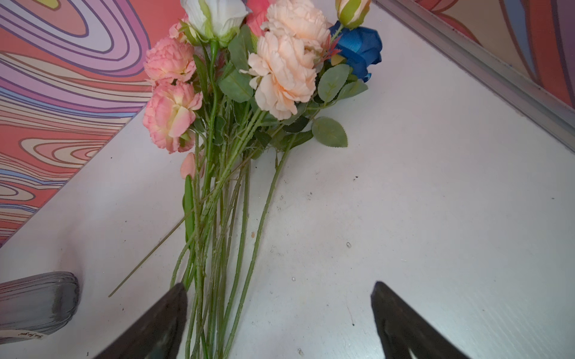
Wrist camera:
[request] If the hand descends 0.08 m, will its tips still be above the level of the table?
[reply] Yes
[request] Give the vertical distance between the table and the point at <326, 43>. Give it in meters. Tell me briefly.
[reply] The point at <326, 43> is 0.085 m above the table.
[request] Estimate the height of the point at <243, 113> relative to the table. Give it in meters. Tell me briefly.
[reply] The point at <243, 113> is 0.065 m above the table.
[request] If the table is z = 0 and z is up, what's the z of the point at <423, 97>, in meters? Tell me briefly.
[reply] Measured up from the table, the point at <423, 97> is at 0.000 m.
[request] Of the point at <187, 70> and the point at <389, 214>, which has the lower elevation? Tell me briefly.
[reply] The one that's lower is the point at <389, 214>.
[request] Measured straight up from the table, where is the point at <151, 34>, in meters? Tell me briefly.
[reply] Measured up from the table, the point at <151, 34> is at 0.062 m.
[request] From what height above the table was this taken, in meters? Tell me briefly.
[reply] The lens's height over the table is 0.256 m.
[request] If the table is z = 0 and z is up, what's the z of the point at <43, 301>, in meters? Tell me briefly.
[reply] Measured up from the table, the point at <43, 301> is at 0.054 m.
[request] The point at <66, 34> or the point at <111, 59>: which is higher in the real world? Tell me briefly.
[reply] Of the point at <66, 34> and the point at <111, 59>, the point at <66, 34> is higher.
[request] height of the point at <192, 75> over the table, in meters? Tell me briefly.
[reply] The point at <192, 75> is 0.116 m above the table.
